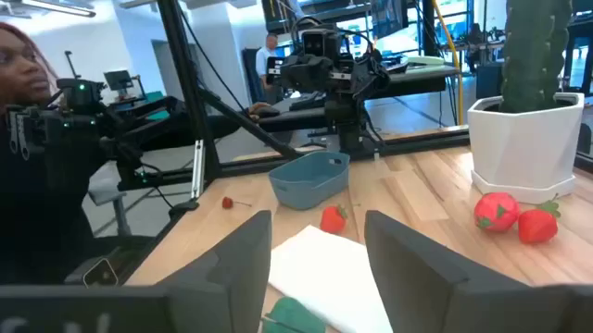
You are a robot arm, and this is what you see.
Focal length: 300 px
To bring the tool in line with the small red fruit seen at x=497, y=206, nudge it right.
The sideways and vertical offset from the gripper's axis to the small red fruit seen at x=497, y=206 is 24.0 centimetres to the right and 11.9 centimetres down.
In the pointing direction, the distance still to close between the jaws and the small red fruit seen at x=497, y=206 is 23.5 centimetres.
